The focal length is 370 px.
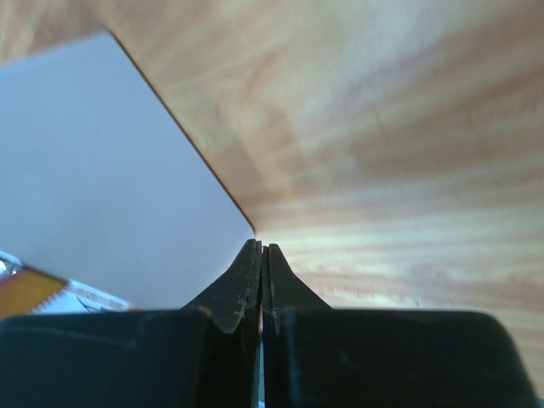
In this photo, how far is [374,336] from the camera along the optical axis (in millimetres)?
32

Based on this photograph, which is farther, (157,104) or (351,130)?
(157,104)

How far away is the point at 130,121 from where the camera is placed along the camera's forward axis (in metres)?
0.185

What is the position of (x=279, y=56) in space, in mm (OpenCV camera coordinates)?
(3, -56, 140)

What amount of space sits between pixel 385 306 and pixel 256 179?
3.78 inches

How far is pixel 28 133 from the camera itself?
153 mm

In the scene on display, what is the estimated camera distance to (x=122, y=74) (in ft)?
0.614

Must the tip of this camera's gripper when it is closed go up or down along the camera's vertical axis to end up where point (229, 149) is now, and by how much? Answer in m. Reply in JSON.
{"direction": "up", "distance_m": 0.045}

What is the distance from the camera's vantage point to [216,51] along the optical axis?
0.514 ft

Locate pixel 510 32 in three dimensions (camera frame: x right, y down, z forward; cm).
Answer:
(6.2, -4.5, 9.5)

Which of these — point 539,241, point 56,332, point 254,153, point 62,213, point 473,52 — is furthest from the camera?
point 254,153

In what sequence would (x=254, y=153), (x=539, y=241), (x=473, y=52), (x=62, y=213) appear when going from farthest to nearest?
(x=254, y=153)
(x=62, y=213)
(x=539, y=241)
(x=473, y=52)

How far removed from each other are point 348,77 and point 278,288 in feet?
0.262

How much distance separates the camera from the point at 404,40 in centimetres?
11.1

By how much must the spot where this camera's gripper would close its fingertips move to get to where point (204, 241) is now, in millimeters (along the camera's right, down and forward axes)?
(-33, 4, 49)

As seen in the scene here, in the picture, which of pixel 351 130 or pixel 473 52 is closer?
pixel 473 52

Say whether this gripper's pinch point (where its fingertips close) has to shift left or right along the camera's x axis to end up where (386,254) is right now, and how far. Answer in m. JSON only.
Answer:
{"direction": "right", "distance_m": 0.057}

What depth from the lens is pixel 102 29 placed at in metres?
0.192

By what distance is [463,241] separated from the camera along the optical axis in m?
0.142

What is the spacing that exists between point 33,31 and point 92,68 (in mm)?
99

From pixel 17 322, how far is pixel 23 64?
16.9 cm

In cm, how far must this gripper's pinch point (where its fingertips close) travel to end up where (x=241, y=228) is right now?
7.0

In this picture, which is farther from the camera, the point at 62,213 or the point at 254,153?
the point at 254,153

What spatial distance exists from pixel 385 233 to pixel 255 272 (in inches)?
3.18

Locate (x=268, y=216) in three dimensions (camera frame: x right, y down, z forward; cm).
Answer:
(-0.2, 0.7, 20.7)

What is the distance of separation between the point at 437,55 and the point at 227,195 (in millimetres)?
137

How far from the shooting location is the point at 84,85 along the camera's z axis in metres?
0.173
